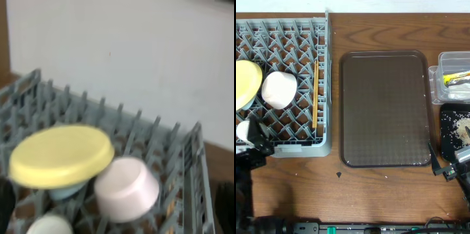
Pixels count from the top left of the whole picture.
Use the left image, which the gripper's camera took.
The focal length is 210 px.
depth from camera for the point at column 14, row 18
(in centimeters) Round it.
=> 66 cm
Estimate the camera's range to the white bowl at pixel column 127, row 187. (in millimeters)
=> 339 mm
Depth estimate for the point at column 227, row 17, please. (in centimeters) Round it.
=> 51 cm
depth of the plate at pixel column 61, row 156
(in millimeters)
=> 334 mm
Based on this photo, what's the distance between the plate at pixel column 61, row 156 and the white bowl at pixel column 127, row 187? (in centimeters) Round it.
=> 12 cm
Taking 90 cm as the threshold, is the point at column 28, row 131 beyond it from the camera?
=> no
